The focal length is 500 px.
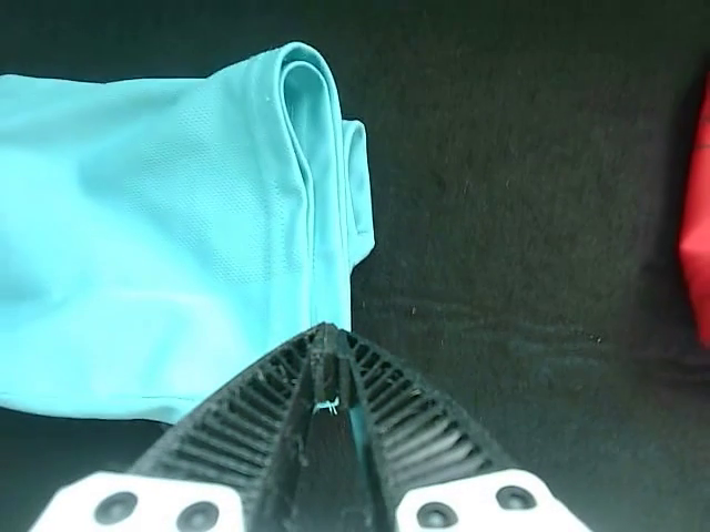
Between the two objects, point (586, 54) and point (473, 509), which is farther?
point (586, 54)

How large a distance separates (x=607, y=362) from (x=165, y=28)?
0.247m

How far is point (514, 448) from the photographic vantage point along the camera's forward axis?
20.1cm

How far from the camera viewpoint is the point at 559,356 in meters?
0.205

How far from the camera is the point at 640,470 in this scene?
0.647 feet

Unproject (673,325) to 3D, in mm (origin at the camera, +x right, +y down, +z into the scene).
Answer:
(131, 27, 204)

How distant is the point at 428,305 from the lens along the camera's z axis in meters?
0.211

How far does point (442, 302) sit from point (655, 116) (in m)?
0.123

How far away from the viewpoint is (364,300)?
0.698ft

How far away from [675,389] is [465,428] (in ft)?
0.505

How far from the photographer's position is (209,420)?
0.307ft

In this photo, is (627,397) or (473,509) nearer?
(473,509)

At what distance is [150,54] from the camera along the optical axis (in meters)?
0.240

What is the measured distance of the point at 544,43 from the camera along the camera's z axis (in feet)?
0.746

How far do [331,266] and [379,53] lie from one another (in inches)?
4.37

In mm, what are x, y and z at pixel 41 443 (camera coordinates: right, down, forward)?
(-131, 78, 214)

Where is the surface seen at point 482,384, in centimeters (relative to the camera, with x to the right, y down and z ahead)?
(5.4, 5.1, 20.5)

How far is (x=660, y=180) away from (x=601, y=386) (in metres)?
0.090

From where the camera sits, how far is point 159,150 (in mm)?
188

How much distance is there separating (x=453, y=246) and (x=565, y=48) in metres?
0.104
